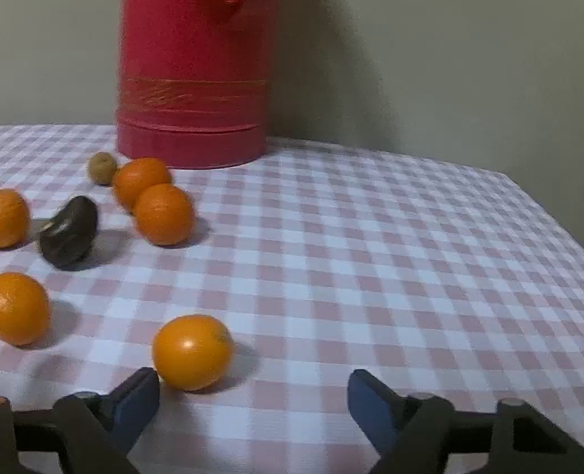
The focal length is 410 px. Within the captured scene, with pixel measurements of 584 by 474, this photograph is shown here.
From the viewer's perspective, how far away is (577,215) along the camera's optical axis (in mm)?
555

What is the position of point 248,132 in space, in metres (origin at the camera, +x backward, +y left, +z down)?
(-0.371, 0.038, -0.096)

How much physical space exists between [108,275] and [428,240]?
0.739ft

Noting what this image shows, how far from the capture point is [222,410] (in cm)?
15.3

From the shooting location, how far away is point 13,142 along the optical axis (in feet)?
1.240

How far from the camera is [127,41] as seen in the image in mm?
322

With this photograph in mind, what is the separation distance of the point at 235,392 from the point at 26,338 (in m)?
0.095

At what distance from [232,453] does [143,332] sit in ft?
0.245

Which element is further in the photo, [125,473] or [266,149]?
[266,149]

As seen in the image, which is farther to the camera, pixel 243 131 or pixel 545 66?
pixel 545 66

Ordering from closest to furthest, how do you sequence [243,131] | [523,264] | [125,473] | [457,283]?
[125,473] < [457,283] < [523,264] < [243,131]

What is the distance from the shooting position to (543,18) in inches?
16.43

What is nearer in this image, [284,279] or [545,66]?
[284,279]

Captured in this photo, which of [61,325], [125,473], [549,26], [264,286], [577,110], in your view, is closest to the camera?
[125,473]

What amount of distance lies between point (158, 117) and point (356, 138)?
25.3 centimetres

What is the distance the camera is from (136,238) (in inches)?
9.81

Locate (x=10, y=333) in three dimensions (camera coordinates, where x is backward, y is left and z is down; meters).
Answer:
(-0.146, 0.120, 0.039)

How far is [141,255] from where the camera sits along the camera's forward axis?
0.236 meters

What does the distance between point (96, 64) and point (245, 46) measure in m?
0.233

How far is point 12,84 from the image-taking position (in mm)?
437

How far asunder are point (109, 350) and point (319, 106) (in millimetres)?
390

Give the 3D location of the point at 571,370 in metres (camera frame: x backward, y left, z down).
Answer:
(-0.199, -0.169, 0.073)

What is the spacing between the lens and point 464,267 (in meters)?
0.281
